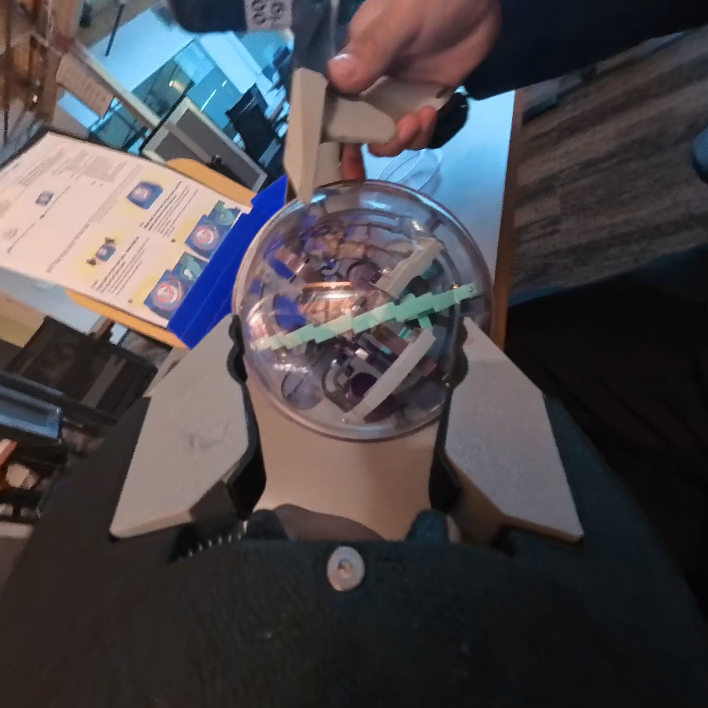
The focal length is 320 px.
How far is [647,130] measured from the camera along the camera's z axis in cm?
115.6

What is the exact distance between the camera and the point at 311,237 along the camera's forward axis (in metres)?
0.163

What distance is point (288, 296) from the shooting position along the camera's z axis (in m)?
0.157

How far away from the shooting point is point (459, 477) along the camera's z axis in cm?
6.9

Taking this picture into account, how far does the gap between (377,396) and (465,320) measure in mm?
52

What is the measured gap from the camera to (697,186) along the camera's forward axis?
37.33 inches

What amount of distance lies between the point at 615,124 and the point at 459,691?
1.855m

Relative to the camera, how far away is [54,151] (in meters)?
0.565

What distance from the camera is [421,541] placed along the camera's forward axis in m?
0.055

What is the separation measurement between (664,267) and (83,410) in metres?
1.023

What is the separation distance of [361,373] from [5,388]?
0.854m

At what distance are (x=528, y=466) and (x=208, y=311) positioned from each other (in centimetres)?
52.0

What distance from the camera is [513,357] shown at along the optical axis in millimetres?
410

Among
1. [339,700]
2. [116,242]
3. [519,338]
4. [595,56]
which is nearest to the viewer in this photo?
[339,700]

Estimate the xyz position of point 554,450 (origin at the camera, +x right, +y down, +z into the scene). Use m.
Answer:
(0.045, 0.021, 0.074)

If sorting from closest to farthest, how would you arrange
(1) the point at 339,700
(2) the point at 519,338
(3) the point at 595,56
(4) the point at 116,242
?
(1) the point at 339,700 → (3) the point at 595,56 → (2) the point at 519,338 → (4) the point at 116,242

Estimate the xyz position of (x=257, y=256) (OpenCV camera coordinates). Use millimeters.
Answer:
(-50, -51, 165)

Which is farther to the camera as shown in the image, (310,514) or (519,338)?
(519,338)

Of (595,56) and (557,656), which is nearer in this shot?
(557,656)

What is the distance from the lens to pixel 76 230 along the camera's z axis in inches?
20.00

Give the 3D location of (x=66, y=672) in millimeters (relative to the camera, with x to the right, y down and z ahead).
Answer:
(-36, 40, 42)

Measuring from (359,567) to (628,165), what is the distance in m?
1.607
